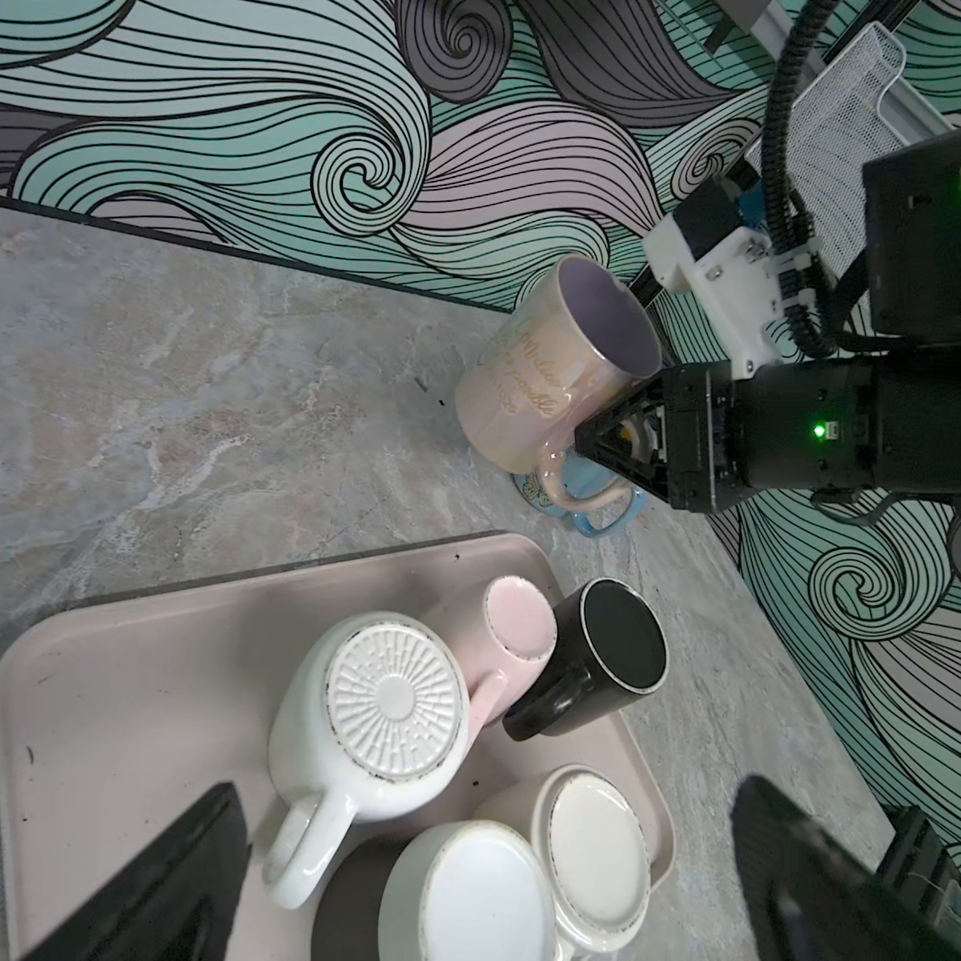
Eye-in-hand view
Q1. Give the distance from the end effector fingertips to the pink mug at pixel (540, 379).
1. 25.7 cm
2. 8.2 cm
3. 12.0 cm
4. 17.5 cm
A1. 1

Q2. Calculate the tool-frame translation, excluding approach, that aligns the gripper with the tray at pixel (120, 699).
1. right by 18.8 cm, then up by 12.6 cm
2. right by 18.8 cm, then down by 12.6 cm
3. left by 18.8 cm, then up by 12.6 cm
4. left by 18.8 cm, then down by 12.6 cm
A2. 4

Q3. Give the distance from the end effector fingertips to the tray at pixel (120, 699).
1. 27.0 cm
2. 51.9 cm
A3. 1

